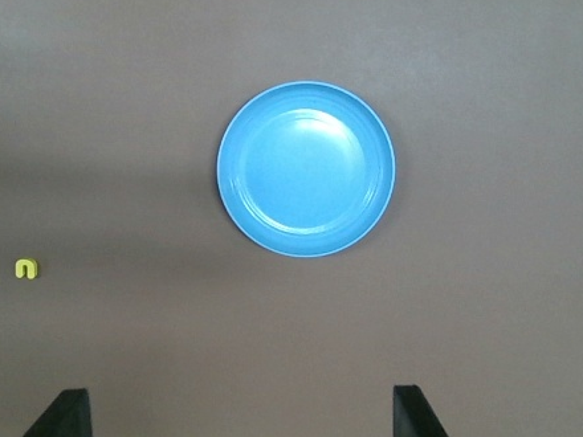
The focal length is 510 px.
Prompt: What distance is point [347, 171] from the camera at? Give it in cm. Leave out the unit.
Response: 58.6

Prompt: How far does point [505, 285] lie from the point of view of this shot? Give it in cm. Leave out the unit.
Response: 61.9

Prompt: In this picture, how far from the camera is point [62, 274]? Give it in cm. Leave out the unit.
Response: 62.1

